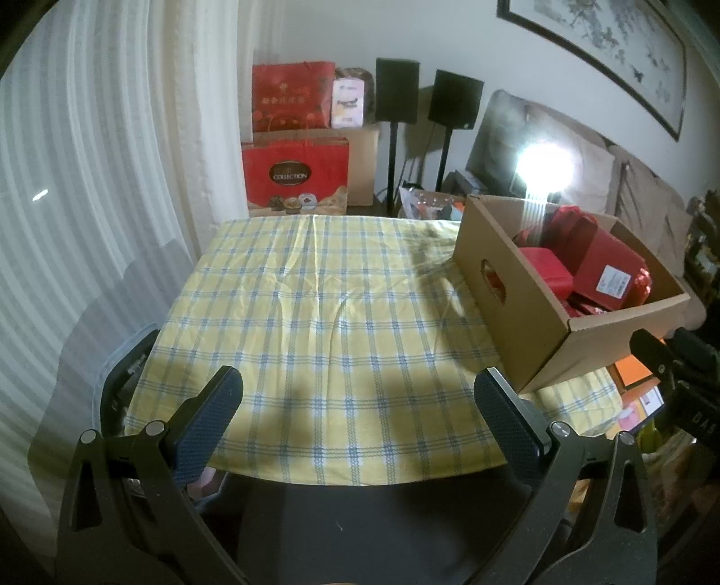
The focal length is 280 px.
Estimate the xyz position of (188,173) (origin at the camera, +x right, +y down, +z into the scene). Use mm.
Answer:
(-318, -225, 421)

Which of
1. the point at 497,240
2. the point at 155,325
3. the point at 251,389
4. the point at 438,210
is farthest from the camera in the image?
the point at 438,210

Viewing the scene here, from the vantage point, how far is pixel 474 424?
221 millimetres

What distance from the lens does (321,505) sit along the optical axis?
0.176 metres

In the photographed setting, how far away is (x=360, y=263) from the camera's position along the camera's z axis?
0.382 metres

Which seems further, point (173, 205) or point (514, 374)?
point (173, 205)

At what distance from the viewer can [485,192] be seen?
92.4cm

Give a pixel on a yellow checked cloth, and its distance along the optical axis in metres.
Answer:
(324, 324), 0.301 metres

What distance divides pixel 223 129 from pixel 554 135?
1062 millimetres

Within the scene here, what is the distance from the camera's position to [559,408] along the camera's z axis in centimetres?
22.6

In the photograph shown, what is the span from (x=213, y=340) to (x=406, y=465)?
23.1 centimetres

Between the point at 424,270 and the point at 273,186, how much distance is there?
1.784 feet

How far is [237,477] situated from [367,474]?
4.40 inches

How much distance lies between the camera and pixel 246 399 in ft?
0.752

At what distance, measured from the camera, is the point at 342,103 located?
66.8 cm

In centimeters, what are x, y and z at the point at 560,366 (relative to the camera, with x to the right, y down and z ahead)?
(20.3, 7.4, 21.7)

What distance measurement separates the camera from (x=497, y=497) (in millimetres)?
175

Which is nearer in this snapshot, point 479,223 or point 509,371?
point 509,371
